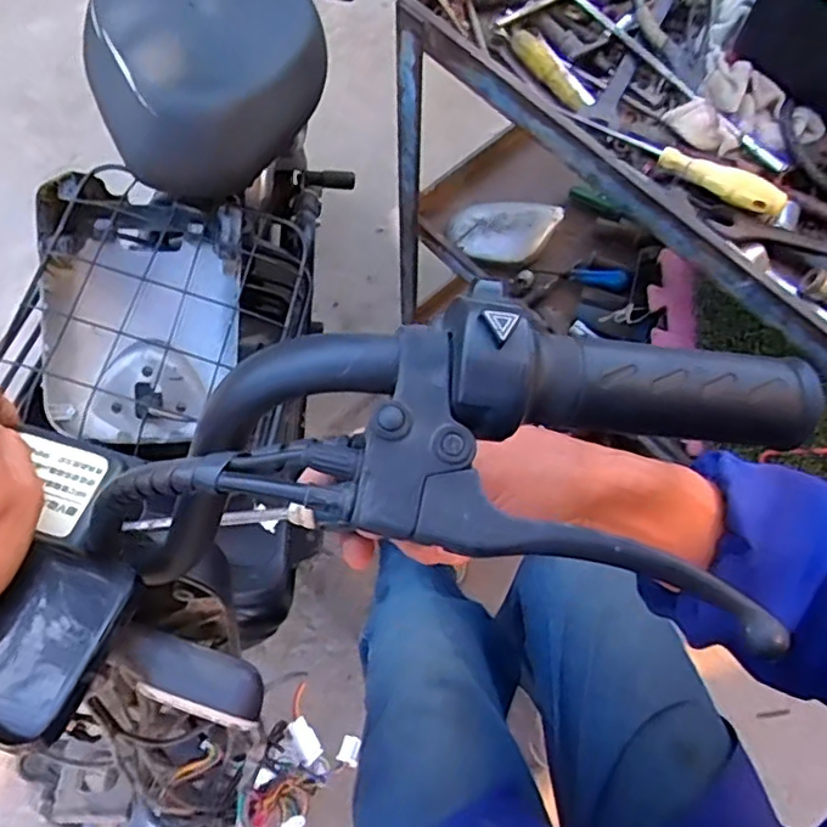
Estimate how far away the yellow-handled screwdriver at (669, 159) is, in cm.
60.3
